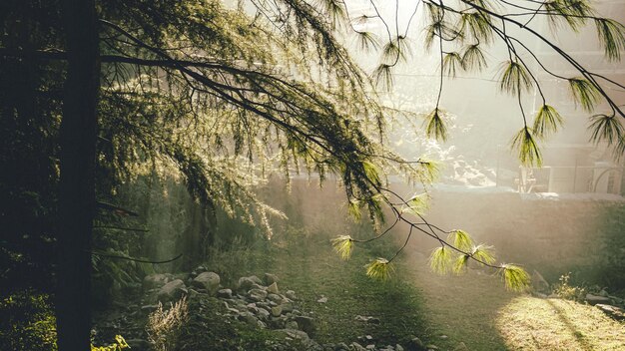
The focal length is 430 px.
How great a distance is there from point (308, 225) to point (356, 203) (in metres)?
7.70

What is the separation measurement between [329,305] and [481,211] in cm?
581

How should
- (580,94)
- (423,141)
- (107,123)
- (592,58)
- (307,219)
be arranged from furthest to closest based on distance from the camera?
(423,141) → (592,58) → (307,219) → (107,123) → (580,94)

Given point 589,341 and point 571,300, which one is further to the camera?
point 571,300

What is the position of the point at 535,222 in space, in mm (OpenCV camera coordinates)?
(5759, 1224, 11125)

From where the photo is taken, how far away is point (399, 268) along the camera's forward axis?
9352mm

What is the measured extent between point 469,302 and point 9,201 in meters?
7.29

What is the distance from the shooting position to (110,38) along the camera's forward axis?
2.96 metres

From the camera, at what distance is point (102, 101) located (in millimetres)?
3254

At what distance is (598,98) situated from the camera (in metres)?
2.05

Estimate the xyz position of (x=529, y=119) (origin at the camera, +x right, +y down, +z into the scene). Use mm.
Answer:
(10304, -2677, 20453)

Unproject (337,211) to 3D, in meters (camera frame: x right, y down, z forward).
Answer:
(0.63, 0.91, 10.72)

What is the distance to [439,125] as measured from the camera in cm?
251

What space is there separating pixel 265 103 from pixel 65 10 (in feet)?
4.21

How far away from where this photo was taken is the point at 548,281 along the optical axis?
9.84 meters

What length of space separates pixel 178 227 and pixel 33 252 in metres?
5.07

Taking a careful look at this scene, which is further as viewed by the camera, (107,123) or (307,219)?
(307,219)

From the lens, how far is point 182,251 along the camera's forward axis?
8570 millimetres

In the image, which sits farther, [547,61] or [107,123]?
[547,61]

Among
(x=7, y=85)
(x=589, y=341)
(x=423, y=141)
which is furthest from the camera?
(x=423, y=141)

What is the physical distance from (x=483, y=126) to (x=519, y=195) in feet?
48.7

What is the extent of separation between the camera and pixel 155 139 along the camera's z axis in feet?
10.8

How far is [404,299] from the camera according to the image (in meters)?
7.82
